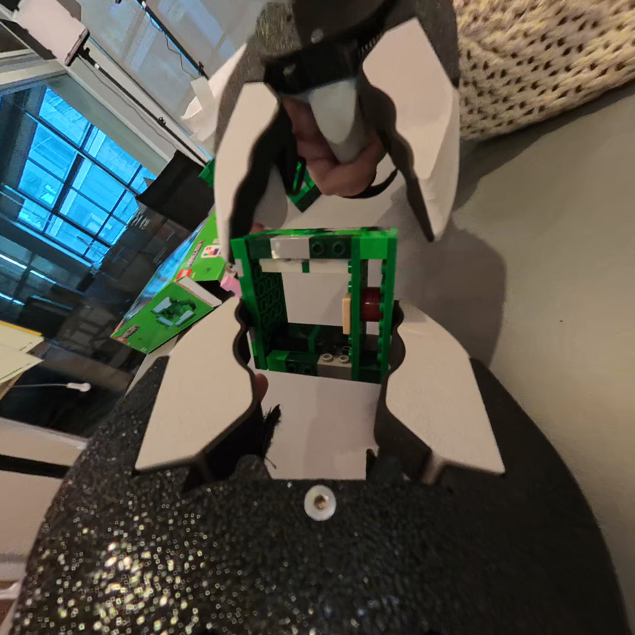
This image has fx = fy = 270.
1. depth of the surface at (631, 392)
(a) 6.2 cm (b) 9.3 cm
b
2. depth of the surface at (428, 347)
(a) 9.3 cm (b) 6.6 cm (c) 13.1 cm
a
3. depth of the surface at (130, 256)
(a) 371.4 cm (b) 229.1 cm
a
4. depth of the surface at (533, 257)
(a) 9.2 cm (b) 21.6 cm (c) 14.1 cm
c
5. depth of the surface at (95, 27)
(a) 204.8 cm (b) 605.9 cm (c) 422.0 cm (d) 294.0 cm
d
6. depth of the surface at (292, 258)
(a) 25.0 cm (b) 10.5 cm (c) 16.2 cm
b
